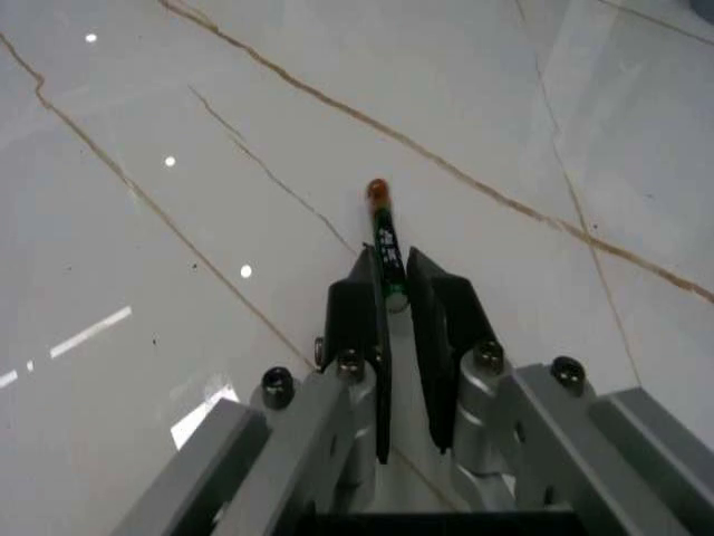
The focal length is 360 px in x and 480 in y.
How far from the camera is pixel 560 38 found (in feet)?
0.805

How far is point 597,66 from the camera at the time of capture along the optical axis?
0.757 ft

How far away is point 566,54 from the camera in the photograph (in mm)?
236
